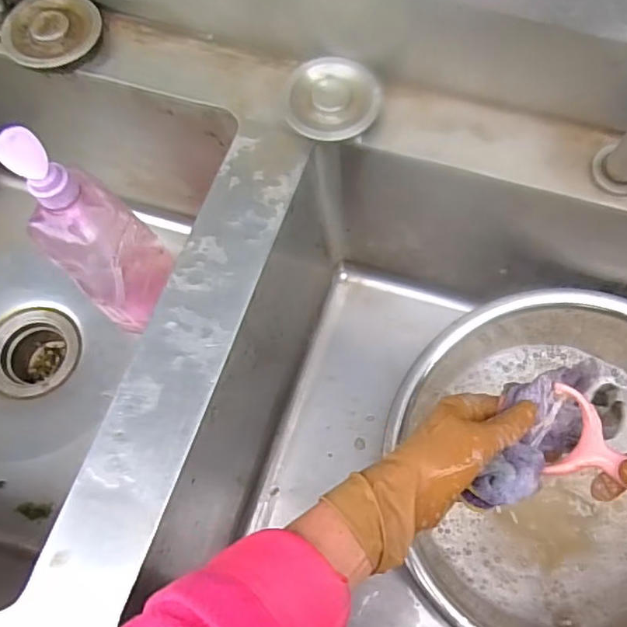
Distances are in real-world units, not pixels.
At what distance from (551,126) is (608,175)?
6.4 centimetres

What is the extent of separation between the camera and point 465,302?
0.69 meters

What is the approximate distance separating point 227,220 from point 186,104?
5.29 inches

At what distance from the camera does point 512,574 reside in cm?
53.8

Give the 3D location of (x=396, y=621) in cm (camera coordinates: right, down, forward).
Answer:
(8.6, 31.9, 57.5)

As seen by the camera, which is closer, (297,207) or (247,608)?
(247,608)

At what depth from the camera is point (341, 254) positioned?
2.218 ft

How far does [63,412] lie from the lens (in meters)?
0.71

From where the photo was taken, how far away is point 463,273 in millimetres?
643

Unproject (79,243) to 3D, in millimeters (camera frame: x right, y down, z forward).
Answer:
(-204, -60, 552)

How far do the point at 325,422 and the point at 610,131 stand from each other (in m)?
0.40

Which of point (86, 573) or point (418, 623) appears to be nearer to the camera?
point (86, 573)

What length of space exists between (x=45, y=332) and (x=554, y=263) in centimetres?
62.4

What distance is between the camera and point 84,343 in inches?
29.07

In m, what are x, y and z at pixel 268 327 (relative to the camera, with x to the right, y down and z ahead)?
(-0.038, 0.013, 0.526)

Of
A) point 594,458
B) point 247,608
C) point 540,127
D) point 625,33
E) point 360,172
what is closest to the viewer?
point 247,608

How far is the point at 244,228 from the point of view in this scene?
18.97 inches

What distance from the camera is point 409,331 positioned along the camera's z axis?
0.69 meters

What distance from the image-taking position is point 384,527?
324mm

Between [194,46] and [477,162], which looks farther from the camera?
[194,46]

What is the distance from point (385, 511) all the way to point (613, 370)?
0.40 meters

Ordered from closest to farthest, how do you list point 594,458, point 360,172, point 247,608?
point 247,608
point 594,458
point 360,172

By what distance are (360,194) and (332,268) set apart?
130 mm
